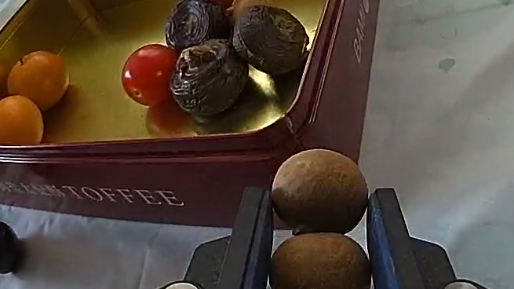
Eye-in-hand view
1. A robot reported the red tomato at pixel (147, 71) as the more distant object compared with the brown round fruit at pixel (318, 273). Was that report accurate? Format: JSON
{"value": "yes"}
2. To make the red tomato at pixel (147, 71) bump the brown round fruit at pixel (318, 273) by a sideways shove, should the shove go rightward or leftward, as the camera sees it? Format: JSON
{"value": "rightward"}
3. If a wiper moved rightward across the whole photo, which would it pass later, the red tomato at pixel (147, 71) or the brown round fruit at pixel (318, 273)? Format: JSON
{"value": "the brown round fruit"}
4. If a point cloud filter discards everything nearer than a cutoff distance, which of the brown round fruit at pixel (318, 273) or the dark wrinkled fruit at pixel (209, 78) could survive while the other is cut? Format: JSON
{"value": "the dark wrinkled fruit"}
